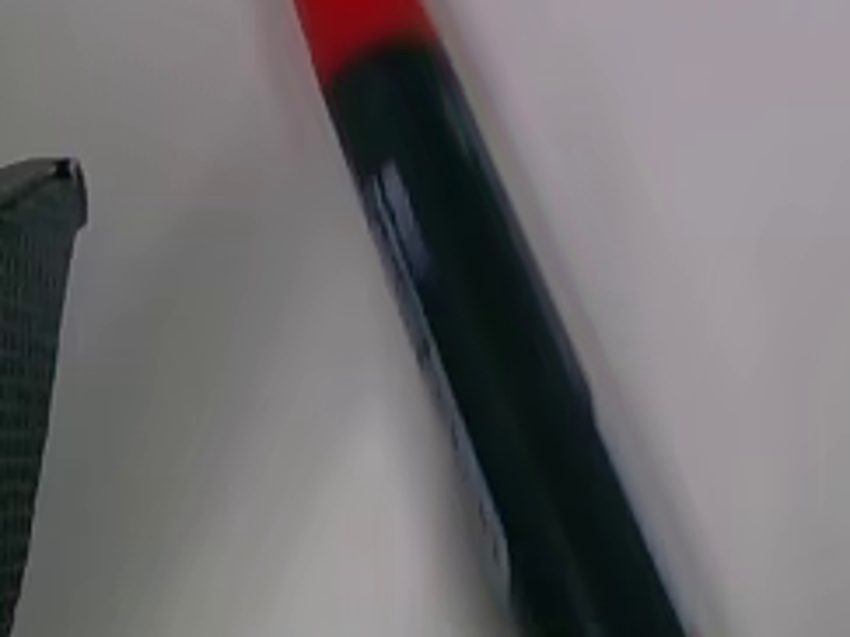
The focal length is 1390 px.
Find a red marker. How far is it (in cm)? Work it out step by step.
Pixel: (484, 379)
Endpoints: (424, 366), (556, 309)
Span in pixels = sqrt((556 - 424)**2 + (366 - 309)**2) = 144 px
Actual span ~ 1.8 cm
Depth = focal length * actual span / span in pixels = 1390 * 1.8 / 144 = 17.4 cm
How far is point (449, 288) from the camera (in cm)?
17.3
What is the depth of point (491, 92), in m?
0.211
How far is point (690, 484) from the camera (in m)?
0.178
